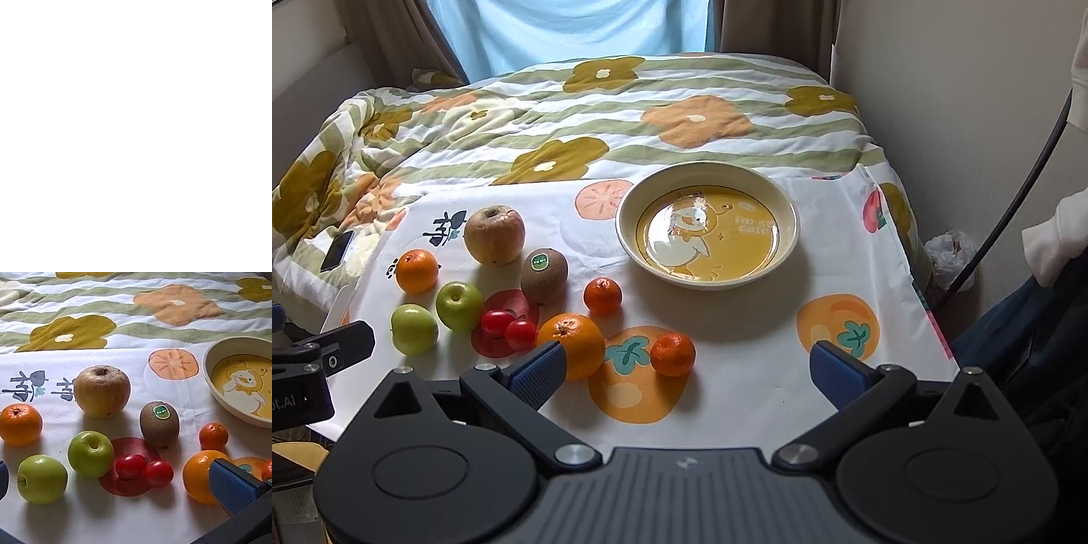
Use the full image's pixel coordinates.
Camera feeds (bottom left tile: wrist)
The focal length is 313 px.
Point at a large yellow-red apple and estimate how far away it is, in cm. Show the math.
Position in the image: (102, 391)
Opposite edges: (74, 392), (130, 392)
Span in pixels = 130 - 74 = 56 px
Real span ≈ 7.2 cm
Distance = focal length * real span / span in pixels = 313 * 7.2 / 56 = 40.2 cm
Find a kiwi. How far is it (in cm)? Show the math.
Position in the image: (158, 424)
Opposite edges: (157, 401), (161, 448)
Span in pixels = sqrt((161 - 157)^2 + (448 - 401)^2) = 47 px
Real span ≈ 5.9 cm
Distance = focal length * real span / span in pixels = 313 * 5.9 / 47 = 39.3 cm
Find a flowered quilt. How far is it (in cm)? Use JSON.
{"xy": [72, 303], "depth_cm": 102.5}
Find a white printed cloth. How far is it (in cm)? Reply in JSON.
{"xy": [72, 512], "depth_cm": 32.3}
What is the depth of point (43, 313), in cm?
101.1
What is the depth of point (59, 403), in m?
0.442
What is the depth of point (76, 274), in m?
1.201
